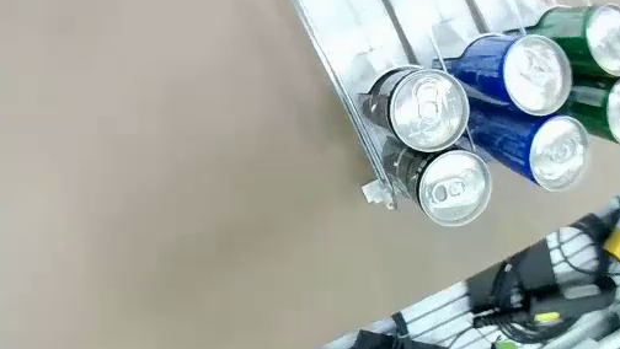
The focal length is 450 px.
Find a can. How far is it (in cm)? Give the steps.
Location: (449, 182)
Edge pixels: (430, 217), (439, 153)
Size in pixels = √((439 - 430)² + (217 - 153)²) = 65 px
Real size ≈ 4.4 cm
Distance from the camera = focal length · real size / size in pixels = 450 · 4.4 / 65 = 30.5 cm
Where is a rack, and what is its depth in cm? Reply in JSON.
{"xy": [384, 4], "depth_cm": 34.7}
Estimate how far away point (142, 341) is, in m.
0.44
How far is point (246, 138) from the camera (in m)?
0.38
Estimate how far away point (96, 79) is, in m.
0.34
